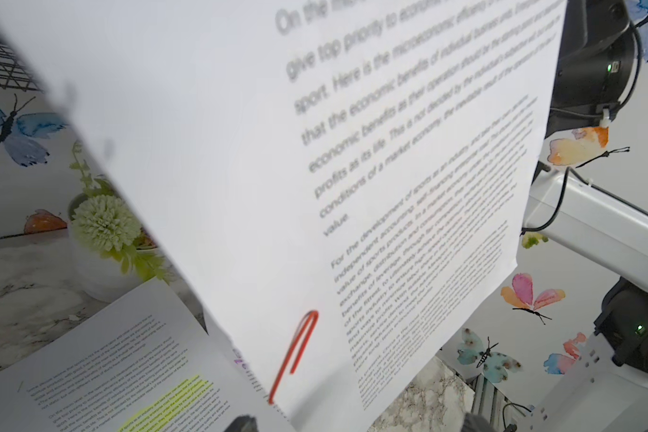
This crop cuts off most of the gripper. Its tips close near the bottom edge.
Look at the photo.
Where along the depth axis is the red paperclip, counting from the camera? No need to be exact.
5 in
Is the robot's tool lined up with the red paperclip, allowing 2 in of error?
yes
